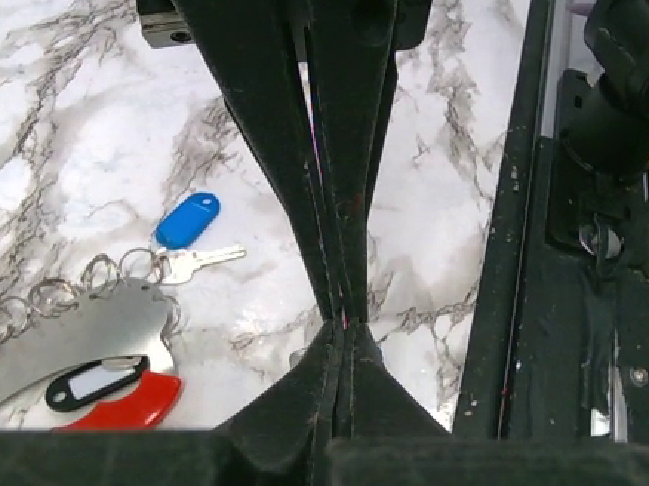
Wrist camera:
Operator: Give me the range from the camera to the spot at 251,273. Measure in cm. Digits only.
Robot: 34.8
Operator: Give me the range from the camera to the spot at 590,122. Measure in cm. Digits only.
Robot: 40.5
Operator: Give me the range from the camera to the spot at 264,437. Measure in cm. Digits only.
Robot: 7.7
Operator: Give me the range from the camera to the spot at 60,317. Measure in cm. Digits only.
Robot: 31.5
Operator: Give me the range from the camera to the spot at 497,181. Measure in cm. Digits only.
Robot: 41.6
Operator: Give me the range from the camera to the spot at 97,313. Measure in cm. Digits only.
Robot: 31.8
